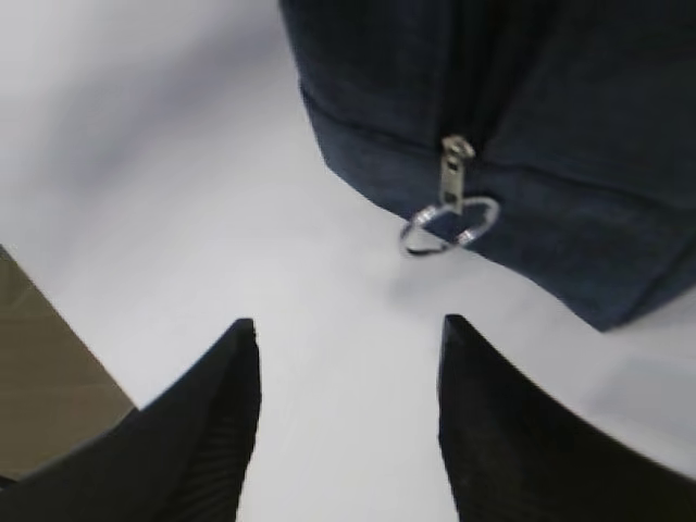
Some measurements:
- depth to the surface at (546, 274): 7.0 inches
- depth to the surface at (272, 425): 8.1 inches
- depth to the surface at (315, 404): 8.1 inches
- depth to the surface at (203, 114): 10.1 inches
